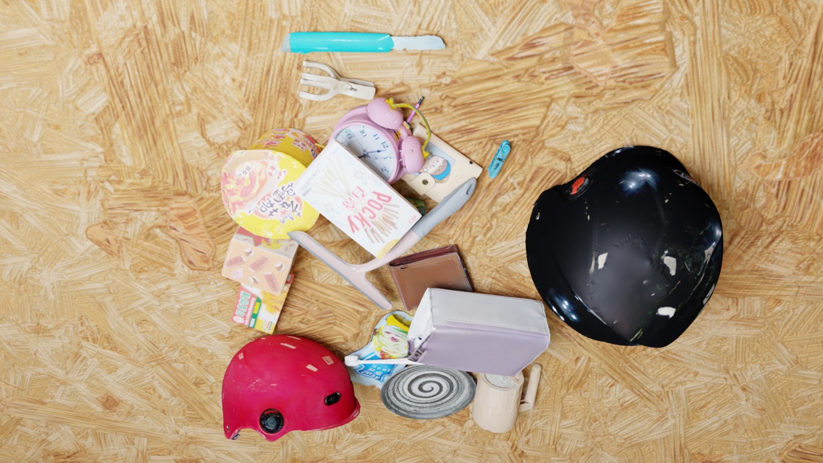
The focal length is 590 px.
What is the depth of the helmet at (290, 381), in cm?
100.4
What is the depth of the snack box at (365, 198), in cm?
77.5
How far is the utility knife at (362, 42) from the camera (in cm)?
76.1
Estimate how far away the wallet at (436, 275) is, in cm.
95.8
